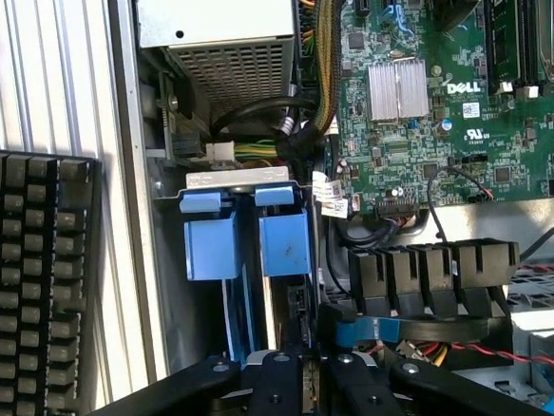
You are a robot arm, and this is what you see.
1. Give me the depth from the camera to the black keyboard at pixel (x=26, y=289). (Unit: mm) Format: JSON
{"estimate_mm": 290}
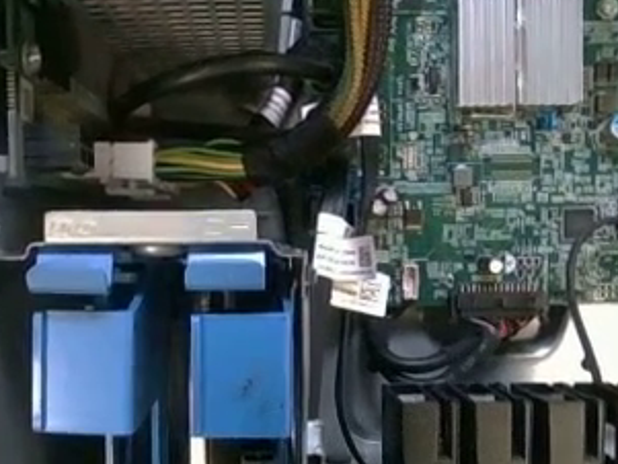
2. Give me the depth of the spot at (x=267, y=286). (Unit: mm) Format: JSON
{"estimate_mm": 170}
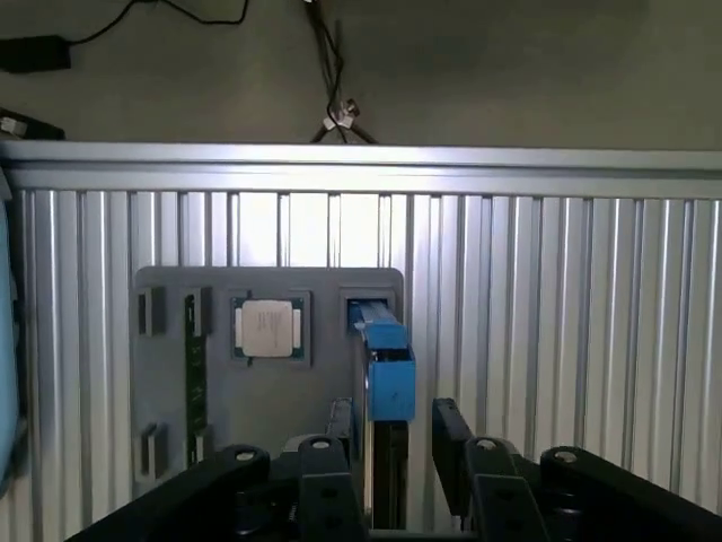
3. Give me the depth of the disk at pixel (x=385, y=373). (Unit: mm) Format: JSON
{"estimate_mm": 188}
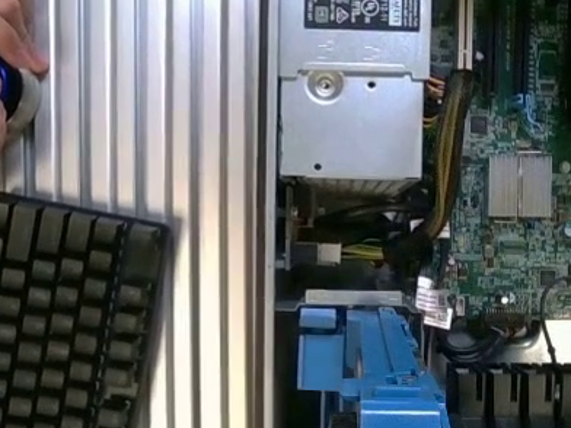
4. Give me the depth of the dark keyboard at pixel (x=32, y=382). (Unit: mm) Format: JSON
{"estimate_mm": 405}
